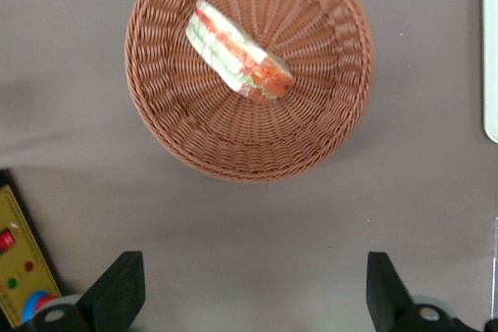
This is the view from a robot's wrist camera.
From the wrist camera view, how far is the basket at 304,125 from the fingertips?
0.361 m
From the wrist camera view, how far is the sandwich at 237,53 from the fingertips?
0.265 m
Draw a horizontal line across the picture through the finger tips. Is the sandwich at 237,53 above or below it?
above
